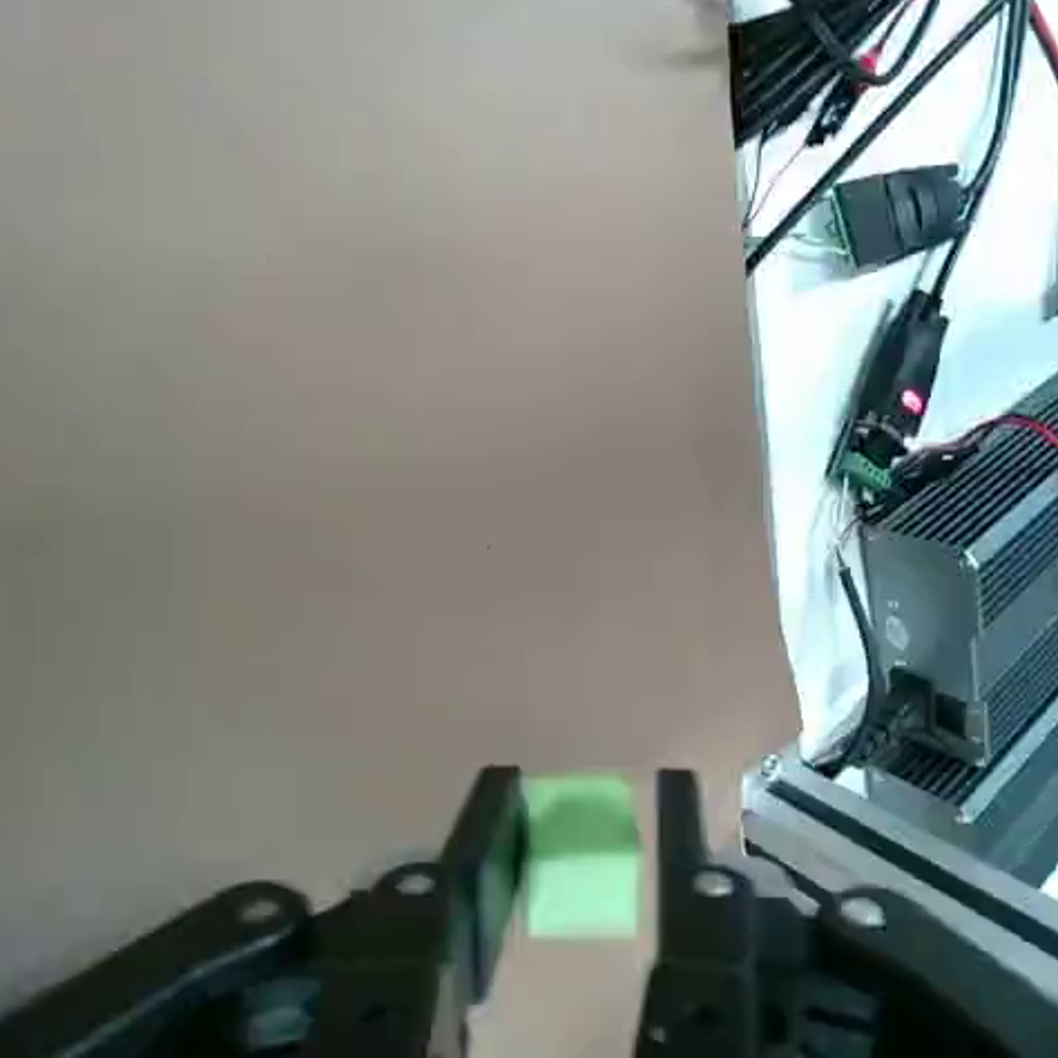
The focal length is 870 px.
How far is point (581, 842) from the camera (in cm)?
13.8
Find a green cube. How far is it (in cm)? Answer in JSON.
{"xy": [581, 867], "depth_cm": 13.6}
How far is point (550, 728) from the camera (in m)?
0.29
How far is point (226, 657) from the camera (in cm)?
21.8
